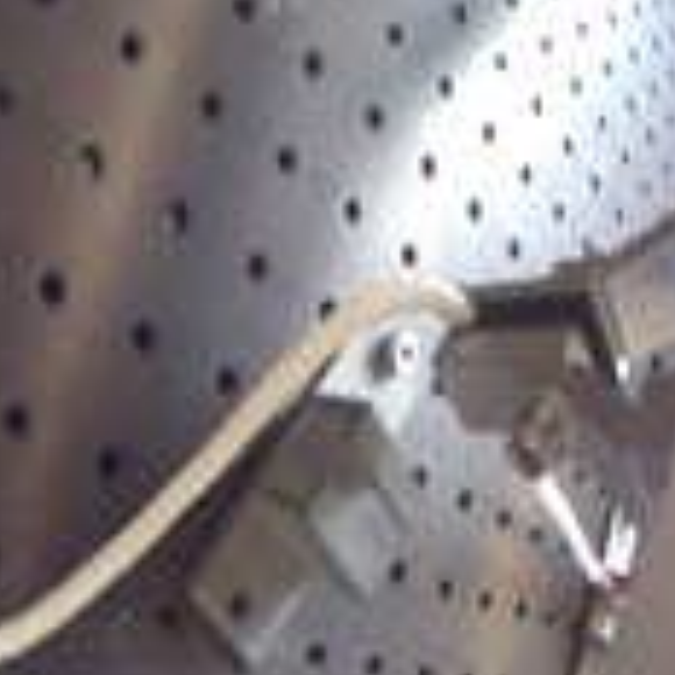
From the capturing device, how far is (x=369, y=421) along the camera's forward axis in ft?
0.492

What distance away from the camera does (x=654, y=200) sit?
303mm

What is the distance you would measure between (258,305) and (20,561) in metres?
0.079

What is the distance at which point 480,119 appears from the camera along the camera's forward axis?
0.704ft

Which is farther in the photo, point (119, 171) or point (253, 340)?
point (253, 340)

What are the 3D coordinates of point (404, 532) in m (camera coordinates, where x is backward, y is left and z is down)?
(-0.196, -0.022, 0.048)

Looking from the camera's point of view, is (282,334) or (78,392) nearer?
(78,392)

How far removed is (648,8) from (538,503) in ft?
0.752

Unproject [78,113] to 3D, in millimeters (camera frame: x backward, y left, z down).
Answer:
(-133, 61, -40)

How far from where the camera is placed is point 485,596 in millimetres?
228

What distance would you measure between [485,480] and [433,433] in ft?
0.105

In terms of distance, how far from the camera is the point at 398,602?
7.68 inches

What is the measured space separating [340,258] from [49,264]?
3.27 inches

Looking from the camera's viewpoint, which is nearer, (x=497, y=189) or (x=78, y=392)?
(x=78, y=392)

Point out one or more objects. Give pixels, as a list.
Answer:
- clip [328, 474]
- cable [189, 485]

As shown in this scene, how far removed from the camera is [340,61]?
0.178m

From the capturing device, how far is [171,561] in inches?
5.86

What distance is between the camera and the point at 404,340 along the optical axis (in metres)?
0.183
